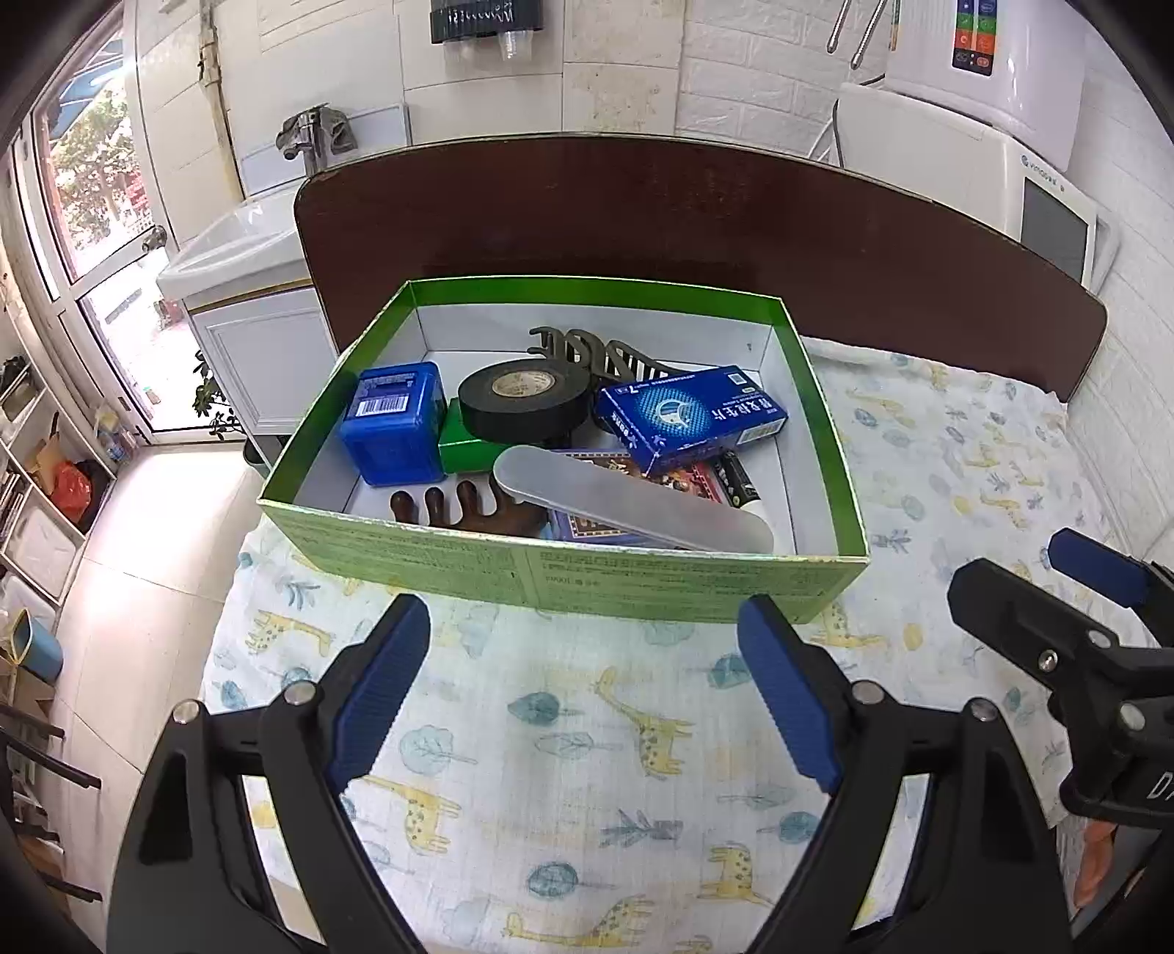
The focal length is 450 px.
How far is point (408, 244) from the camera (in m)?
0.299
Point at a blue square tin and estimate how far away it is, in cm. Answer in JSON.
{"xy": [393, 423], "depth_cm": 22.7}
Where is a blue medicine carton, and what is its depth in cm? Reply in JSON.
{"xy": [690, 415], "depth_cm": 25.6}
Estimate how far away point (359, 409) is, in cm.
23.2
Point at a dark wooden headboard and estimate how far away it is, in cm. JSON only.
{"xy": [698, 213], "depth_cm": 28.4}
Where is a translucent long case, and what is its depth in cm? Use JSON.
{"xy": [632, 507], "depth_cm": 20.1}
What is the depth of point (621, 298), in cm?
32.0
